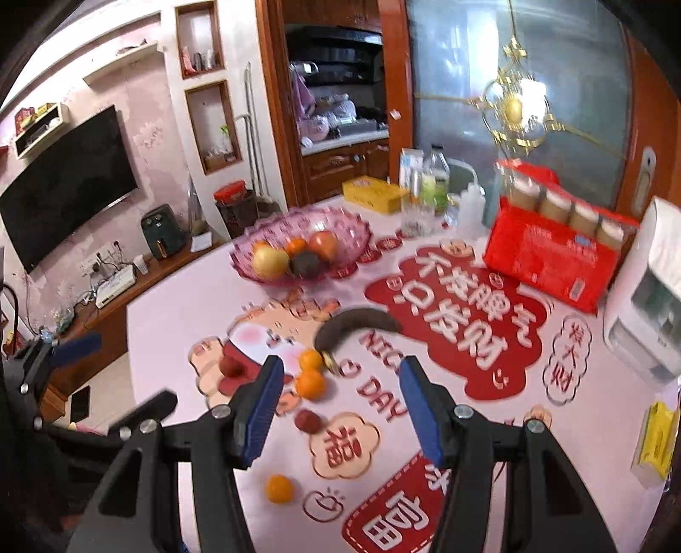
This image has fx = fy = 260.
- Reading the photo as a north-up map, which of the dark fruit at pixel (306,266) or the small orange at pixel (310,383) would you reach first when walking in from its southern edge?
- the small orange
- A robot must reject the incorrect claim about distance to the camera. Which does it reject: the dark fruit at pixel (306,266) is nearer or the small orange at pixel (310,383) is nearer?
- the dark fruit is nearer
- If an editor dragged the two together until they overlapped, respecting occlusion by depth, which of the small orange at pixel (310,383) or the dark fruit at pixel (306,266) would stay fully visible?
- the small orange
